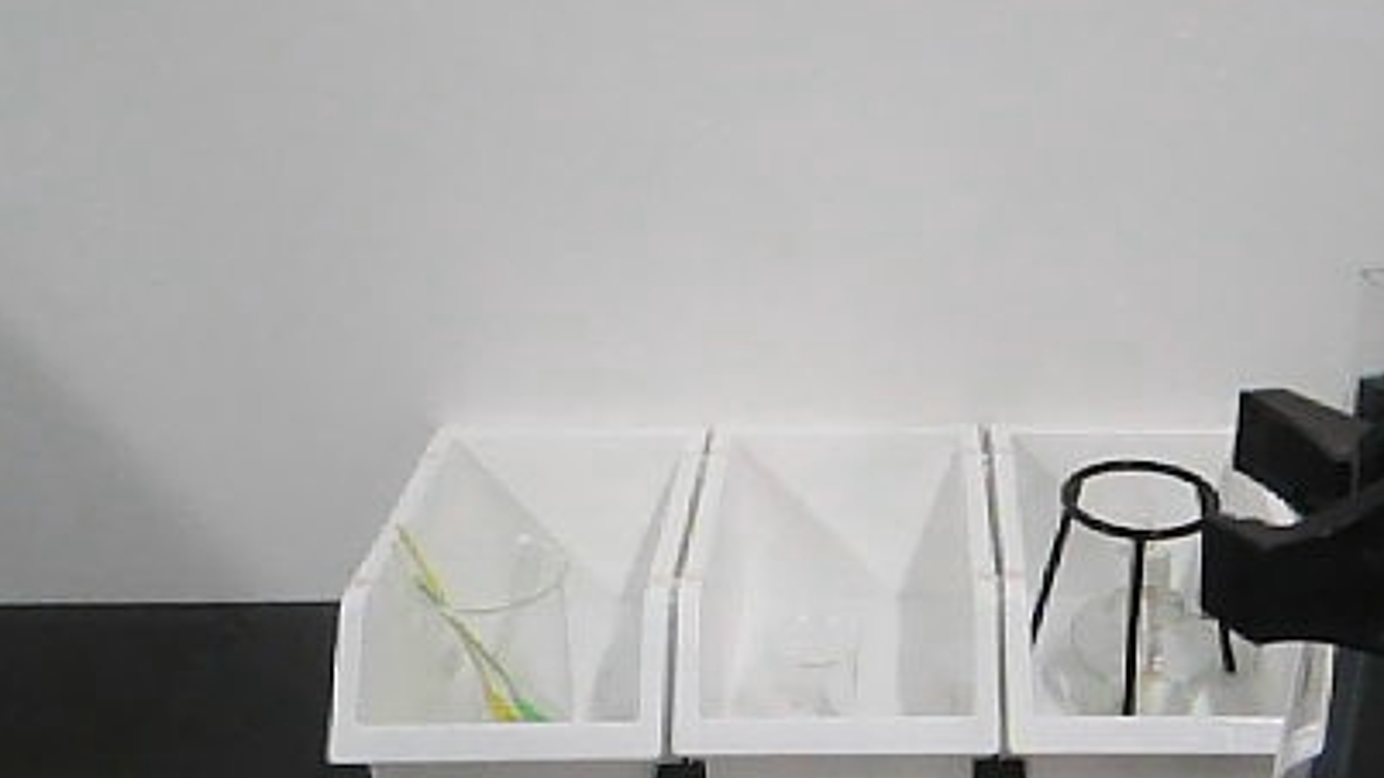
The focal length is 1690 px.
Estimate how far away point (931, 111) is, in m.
0.907
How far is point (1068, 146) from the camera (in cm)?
91.2
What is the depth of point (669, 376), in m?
0.966
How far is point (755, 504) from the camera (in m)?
0.987
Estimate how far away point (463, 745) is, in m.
0.793
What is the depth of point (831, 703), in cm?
91.2
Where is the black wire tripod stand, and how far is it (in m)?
(1075, 514), 0.980 m
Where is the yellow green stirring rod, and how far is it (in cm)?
(504, 690), 90.3 cm
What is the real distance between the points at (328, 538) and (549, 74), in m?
0.318
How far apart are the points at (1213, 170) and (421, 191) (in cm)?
42.9
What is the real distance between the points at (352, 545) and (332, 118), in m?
0.255
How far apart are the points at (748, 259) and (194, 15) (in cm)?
31.4
